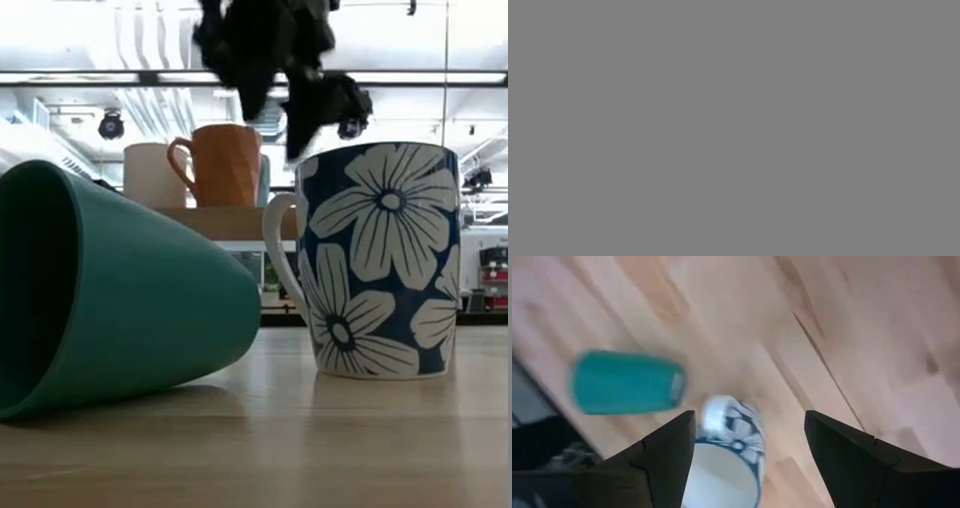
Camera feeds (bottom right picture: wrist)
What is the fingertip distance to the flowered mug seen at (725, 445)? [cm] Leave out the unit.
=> 8.5
